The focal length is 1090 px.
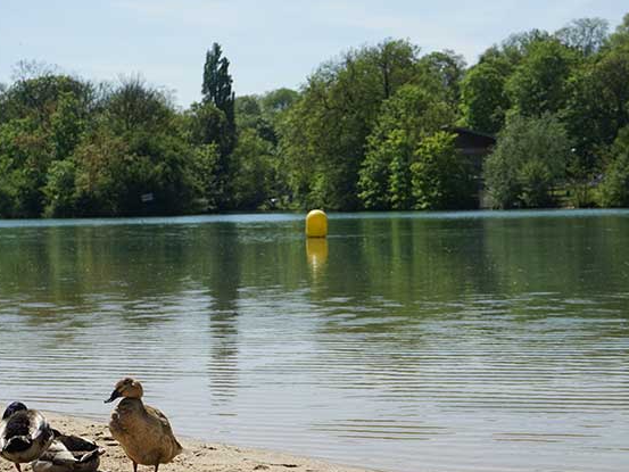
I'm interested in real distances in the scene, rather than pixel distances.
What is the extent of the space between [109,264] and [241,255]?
6028mm

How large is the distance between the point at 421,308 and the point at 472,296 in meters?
2.51

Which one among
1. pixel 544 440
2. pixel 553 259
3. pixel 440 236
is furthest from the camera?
pixel 440 236

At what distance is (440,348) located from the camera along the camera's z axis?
16.1 metres

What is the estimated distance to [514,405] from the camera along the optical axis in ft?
38.1

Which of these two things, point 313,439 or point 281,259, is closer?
point 313,439

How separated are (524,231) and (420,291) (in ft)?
103

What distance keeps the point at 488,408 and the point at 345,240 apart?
1647 inches

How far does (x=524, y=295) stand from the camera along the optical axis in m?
23.9

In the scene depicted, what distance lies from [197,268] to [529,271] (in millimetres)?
11381

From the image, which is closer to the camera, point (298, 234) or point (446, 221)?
point (298, 234)

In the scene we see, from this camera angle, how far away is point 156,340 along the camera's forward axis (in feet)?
59.1

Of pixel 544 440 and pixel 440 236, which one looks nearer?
pixel 544 440

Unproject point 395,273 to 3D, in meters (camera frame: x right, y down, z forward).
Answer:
(2.32, 1.08, 31.15)

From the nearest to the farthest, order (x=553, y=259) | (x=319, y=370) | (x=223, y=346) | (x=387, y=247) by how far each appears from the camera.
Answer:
(x=319, y=370) < (x=223, y=346) < (x=553, y=259) < (x=387, y=247)

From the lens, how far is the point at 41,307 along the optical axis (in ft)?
79.7

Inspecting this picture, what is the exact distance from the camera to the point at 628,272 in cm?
2924

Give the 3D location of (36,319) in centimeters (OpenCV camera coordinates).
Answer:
(-556, 167, 2197)

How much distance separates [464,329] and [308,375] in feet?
16.4

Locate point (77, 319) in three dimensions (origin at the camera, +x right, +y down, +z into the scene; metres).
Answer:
(-4.69, 1.65, 21.73)

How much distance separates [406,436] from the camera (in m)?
10.3

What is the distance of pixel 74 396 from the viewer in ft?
42.8

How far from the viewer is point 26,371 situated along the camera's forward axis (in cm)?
1515
